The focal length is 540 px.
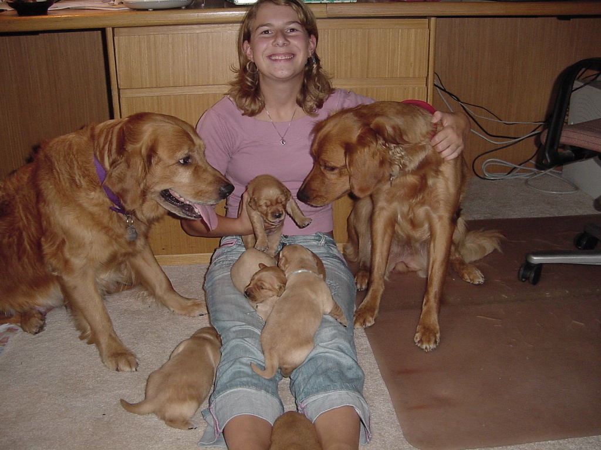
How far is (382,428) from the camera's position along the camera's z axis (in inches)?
70.4

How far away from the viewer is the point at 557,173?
14.0 feet

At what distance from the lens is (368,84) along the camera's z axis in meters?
2.71

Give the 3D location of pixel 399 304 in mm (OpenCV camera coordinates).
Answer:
(464, 373, 2523)

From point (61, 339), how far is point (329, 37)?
6.06ft

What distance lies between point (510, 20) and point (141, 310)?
324 centimetres

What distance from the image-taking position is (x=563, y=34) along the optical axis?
3961mm

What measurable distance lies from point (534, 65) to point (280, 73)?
2640 millimetres

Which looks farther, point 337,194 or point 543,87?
point 543,87

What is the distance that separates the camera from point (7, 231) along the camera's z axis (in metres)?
2.14

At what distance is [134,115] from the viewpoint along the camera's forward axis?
6.50ft

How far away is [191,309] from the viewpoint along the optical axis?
8.09ft

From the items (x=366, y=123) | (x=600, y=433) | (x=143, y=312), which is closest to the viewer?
(x=600, y=433)

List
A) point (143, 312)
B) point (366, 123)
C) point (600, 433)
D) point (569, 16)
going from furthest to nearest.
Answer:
1. point (569, 16)
2. point (143, 312)
3. point (366, 123)
4. point (600, 433)

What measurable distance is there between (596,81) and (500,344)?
8.17ft

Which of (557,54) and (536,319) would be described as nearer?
(536,319)

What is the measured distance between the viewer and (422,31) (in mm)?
2637

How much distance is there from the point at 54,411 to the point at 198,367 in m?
0.55

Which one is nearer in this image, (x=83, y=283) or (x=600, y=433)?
(x=600, y=433)

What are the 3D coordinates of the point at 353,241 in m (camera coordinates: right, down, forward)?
(0.28, 0.09, 2.84)

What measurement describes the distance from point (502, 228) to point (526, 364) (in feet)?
4.49

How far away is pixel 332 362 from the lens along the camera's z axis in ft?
5.86

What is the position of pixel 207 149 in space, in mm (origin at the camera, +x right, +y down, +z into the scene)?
(-411, -336, 2379)
